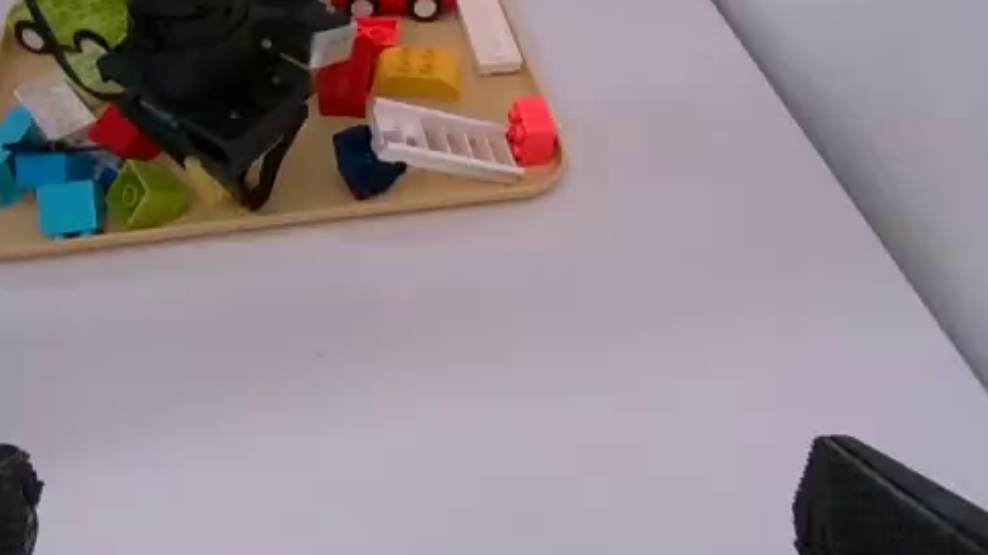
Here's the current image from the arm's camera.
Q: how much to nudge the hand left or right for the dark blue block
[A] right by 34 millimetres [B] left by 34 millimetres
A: [B] left by 34 millimetres
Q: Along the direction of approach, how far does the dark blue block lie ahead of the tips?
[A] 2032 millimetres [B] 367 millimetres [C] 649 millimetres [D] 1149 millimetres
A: [B] 367 millimetres
